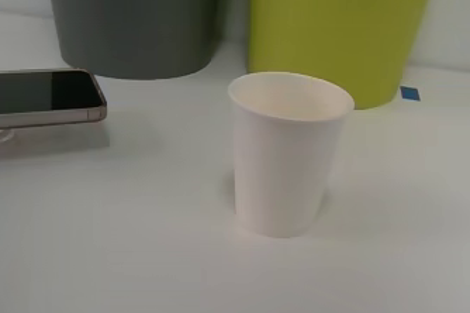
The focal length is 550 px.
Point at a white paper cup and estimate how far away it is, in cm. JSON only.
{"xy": [284, 140], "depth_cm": 29.0}
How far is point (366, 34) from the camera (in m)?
0.484
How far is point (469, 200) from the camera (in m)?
0.402
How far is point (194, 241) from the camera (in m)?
0.326
